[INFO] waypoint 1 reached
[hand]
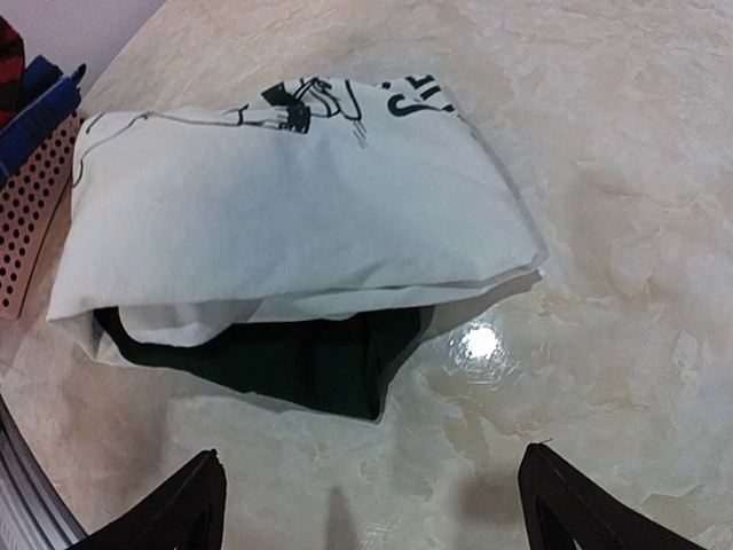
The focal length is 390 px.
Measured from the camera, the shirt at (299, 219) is 6.1 inches away.
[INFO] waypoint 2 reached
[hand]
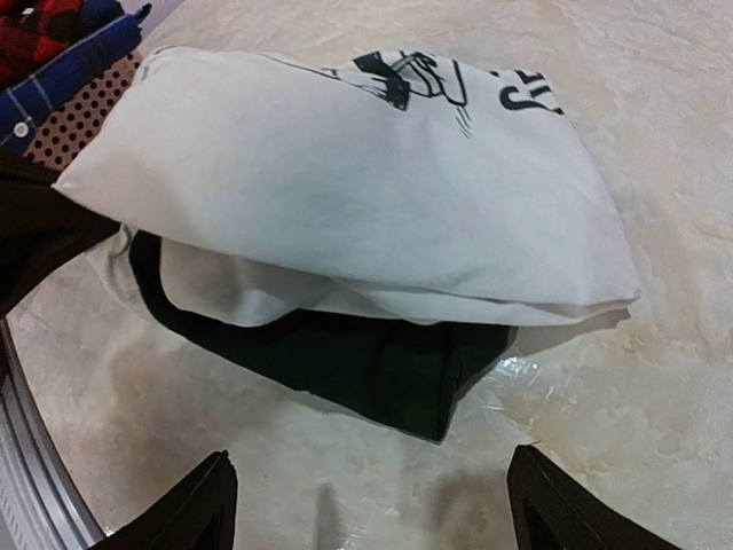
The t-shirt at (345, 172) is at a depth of 5.1 inches.
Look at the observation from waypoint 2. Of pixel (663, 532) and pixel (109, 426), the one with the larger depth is pixel (109, 426).
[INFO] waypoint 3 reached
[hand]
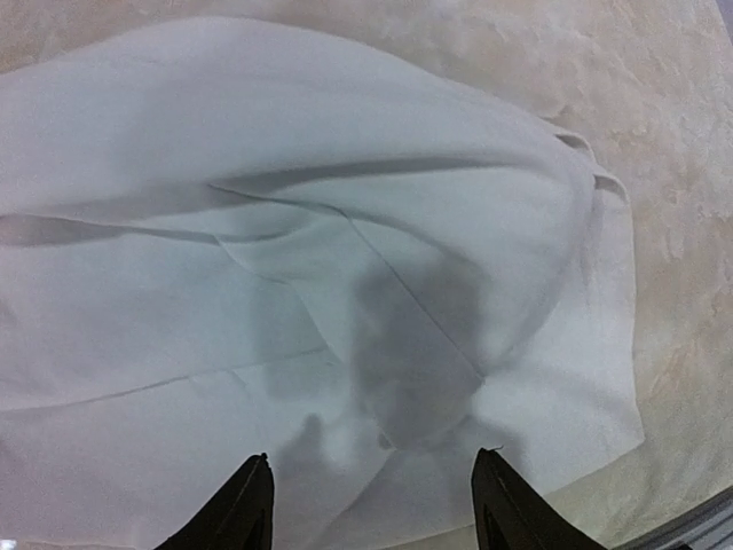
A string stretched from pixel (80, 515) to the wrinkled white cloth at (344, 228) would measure 8.4 inches.
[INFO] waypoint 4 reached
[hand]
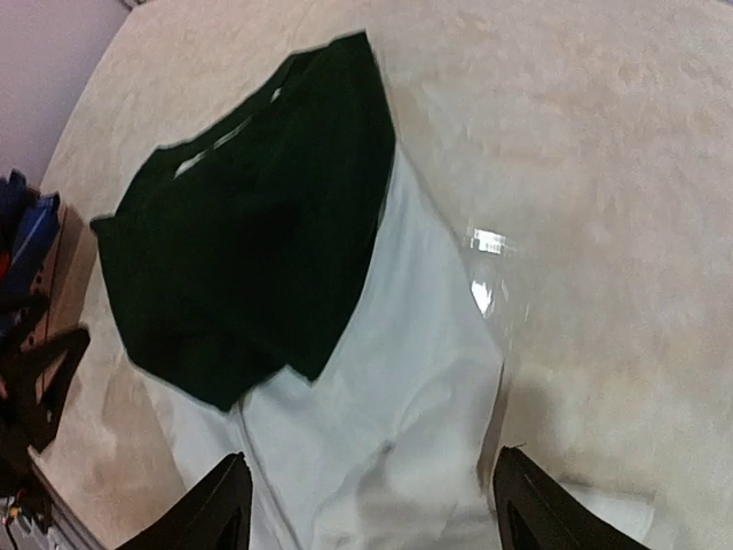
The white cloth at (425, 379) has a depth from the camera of 8.8 inches.
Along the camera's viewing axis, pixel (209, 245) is 9.2 inches out.
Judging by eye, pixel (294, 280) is 9.4 inches from the camera.
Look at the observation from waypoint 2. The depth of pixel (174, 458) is 7.3 inches.
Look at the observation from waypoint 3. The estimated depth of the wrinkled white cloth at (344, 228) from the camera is 5.9 inches.
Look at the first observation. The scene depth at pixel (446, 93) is 9.2 inches.
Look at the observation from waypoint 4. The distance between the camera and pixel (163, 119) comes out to 14.2 inches.
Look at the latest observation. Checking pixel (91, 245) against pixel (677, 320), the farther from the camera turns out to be pixel (91, 245).
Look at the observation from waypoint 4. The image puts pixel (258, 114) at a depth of 11.8 inches.
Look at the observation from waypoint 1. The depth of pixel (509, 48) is 9.2 inches.
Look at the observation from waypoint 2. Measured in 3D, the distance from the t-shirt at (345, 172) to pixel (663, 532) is 7.7 inches.
